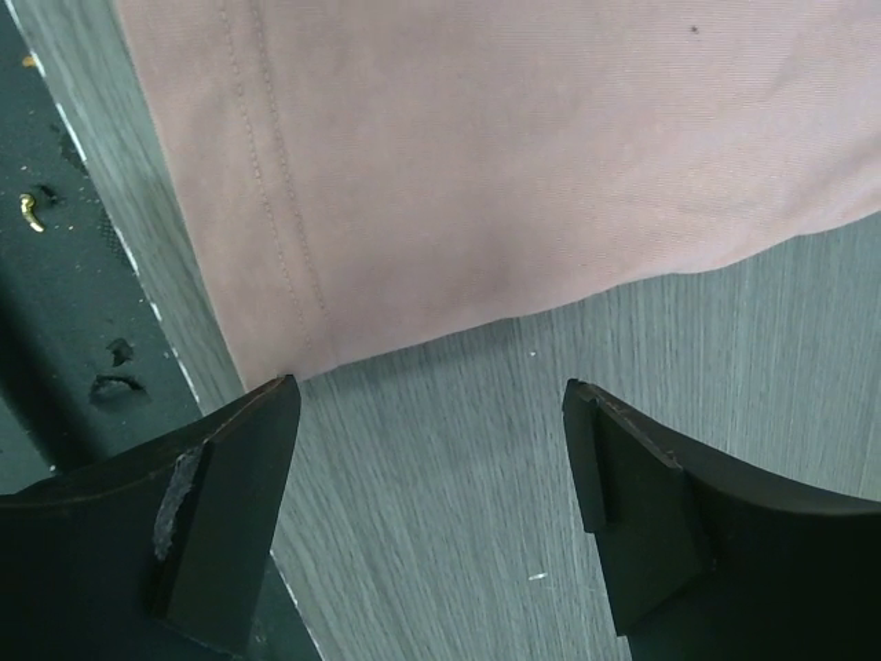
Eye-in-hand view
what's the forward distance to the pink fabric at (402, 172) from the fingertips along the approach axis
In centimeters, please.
4.2 centimeters.
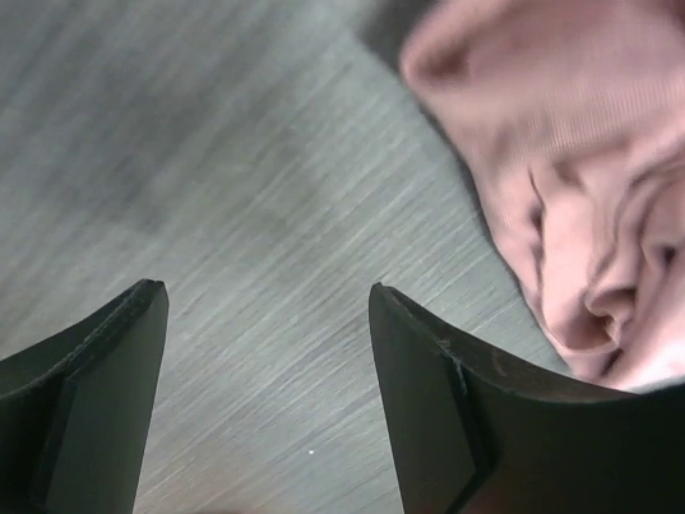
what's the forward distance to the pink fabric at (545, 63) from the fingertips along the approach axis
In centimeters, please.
4.4 centimeters.
